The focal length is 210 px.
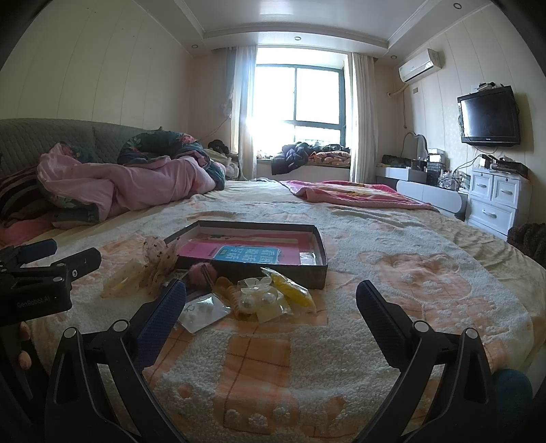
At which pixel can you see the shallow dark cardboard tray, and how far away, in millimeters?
[317,269], 287 millimeters

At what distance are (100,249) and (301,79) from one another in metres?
3.951

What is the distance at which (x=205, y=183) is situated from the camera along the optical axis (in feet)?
3.803

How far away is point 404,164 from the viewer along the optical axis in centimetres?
253.5

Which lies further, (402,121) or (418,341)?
(402,121)

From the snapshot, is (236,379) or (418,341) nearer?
(418,341)

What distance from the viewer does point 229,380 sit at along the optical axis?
14.4 cm

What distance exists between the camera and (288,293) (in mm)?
230

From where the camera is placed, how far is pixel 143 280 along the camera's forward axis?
271 mm

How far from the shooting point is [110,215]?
0.683 meters

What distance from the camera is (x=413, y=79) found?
6.226 feet

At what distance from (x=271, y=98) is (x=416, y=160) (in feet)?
8.353

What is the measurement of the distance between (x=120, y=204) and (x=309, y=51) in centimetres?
350.7

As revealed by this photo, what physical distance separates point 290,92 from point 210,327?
12.748 ft

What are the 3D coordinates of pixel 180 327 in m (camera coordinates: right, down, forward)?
(-0.103, 0.118, 0.201)

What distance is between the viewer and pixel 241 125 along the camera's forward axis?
2.669 meters

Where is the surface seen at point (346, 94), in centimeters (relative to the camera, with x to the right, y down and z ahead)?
(132.4, -225.7, 296.5)

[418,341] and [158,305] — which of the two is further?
[158,305]
